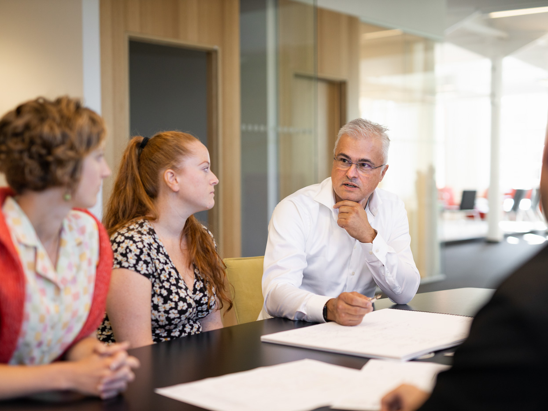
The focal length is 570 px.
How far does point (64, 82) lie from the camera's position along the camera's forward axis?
158 inches

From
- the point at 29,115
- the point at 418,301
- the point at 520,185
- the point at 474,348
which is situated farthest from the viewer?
the point at 520,185

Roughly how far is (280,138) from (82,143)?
421 centimetres

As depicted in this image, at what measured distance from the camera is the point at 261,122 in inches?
203

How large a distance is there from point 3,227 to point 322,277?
143 cm

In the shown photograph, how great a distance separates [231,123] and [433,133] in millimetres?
3135

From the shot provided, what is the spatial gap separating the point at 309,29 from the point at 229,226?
6.22ft

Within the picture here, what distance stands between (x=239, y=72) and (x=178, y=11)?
28.9 inches

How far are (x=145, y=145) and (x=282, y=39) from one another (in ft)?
11.0

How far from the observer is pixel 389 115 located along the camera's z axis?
674 centimetres

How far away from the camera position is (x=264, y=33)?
5.12 metres

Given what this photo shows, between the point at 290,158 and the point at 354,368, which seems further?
the point at 290,158

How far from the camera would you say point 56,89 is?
12.7 ft

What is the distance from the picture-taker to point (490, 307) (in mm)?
646

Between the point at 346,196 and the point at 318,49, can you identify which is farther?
the point at 318,49

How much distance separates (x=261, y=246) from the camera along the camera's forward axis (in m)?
5.25

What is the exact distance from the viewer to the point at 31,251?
41.1 inches

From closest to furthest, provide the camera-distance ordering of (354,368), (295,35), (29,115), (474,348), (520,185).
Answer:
(474,348)
(29,115)
(354,368)
(295,35)
(520,185)

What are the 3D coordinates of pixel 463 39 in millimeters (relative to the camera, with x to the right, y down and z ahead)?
(3457, -3034, 10438)

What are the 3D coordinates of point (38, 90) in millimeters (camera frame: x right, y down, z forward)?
(-1688, -826, 4153)

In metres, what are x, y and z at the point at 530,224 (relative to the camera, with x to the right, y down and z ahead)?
(5.71, 0.42, 12.71)

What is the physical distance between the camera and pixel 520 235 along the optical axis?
12.2 meters

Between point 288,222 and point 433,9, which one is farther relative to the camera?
point 433,9
